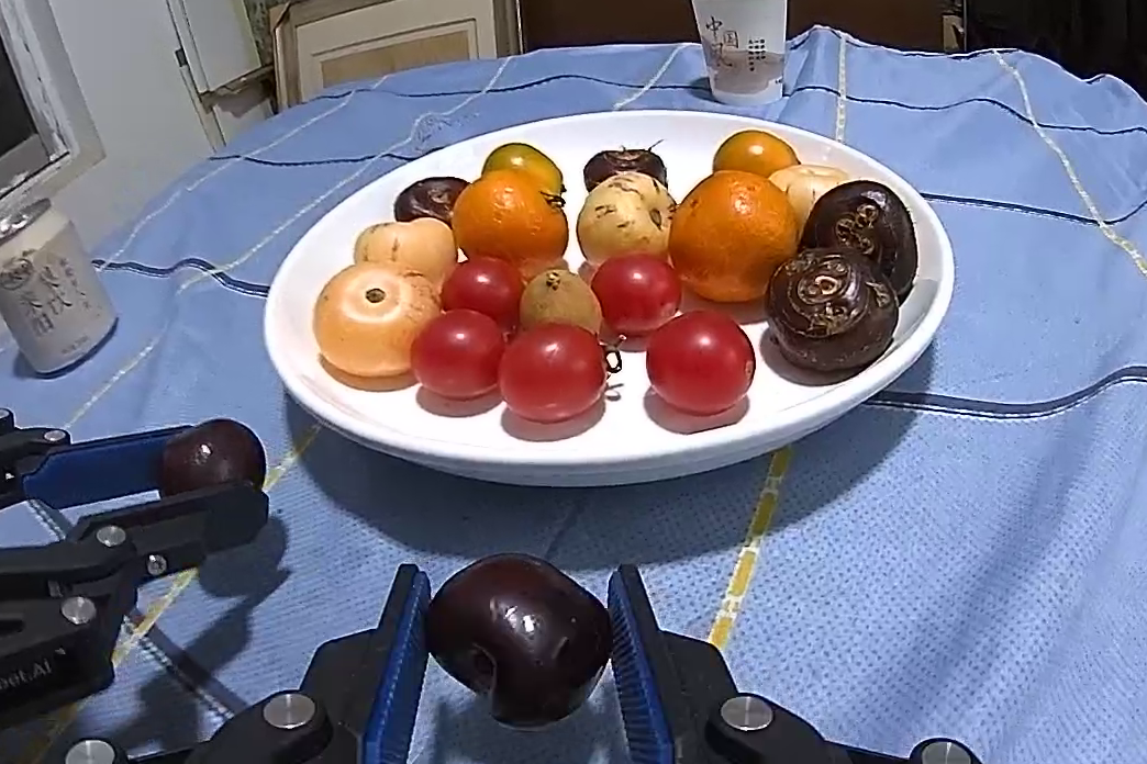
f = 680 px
estimated 3D distance, the tomato located at <702, 357> to the white drink can located at <43, 282>:
338 millimeters
the tomato located at <702, 357> width across:
29 millimeters
the tomato located at <702, 357> distance from viewpoint:
180 millimeters
